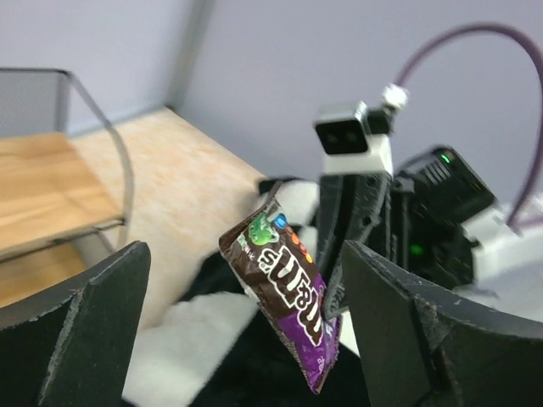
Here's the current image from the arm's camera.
Seen from the camera, point (479,58) lies at a depth of 65.9 centimetres.
The camera is separated from point (495,92) by 67.2 centimetres.
Of point (223,186) and point (286,247), the camera is closer to point (286,247).
Looking through the camera, point (471,184) is about 35.0 centimetres away.
The camera depth at point (329,269) is 26.9 centimetres.
